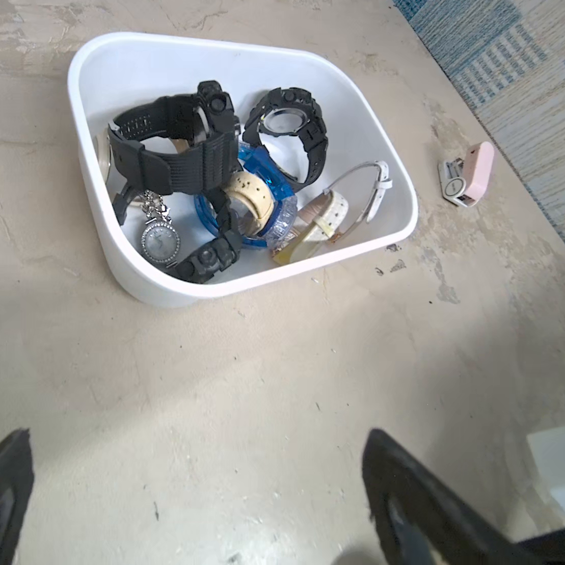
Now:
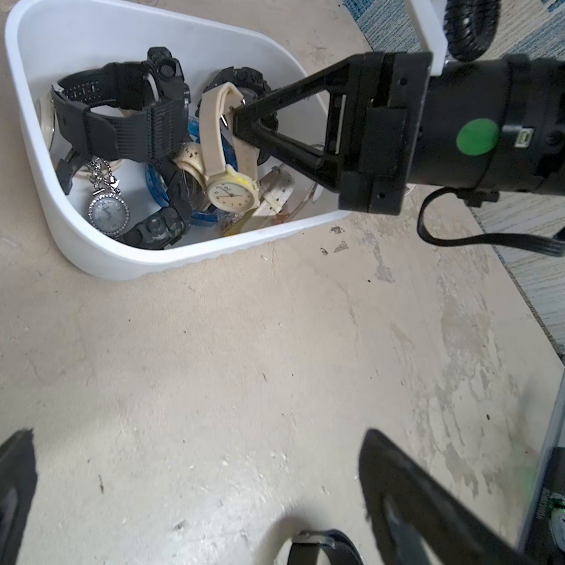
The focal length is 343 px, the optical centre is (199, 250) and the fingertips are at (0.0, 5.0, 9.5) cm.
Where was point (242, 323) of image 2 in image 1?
[293, 350]
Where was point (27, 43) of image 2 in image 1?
[86, 84]
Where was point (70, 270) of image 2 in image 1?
[125, 298]
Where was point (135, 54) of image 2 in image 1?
[184, 84]
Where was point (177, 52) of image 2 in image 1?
[225, 82]
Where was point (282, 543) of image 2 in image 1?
out of view
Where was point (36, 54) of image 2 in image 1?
[93, 93]
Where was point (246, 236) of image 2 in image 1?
[297, 265]
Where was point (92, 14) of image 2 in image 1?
[145, 52]
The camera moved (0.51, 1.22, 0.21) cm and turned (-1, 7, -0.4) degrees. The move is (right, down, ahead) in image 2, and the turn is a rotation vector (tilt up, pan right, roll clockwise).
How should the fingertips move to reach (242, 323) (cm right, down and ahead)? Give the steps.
Match in image 1: (293, 350)
Lens distortion: small, but non-square pixels can throw off triangulation
Depth ≈ 25.0 cm
Right of the camera ≈ 3.1 cm
Down from the camera ≈ 5.0 cm
Offset = (right, down, depth) - fingertips = (3.1, 5.0, 25.0) - (0.0, 5.0, 9.5) = (3.1, 0.0, 15.5) cm
If I closed now, would that point be between the fingertips? no
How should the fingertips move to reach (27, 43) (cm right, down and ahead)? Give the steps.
Match in image 1: (86, 84)
Lens distortion: small
Without the rotation = (86, 84) rotated by (1, -7, 0.4) degrees = (37, 67)
Shift in y = 67 - 43 = 24 px
Pixels from centre = 67 - 250 = -183 px
Depth = (focal length · move down - pixels from centre · move ahead) / shift = (343 · 1.22 - (-183) · 0.21) / 24 = (418.46 - (-38.43)) / 24 = 456.89 / 24 = 19.0 cm
Right of the camera ≈ -9.5 cm
Down from the camera ≈ -10.8 cm
Offset = (right, down, depth) - fingertips = (-9.5, -10.8, 19.0) - (0.0, 5.0, 9.5) = (-9.5, -15.8, 9.5) cm
If I closed now, would that point be between the fingertips? no
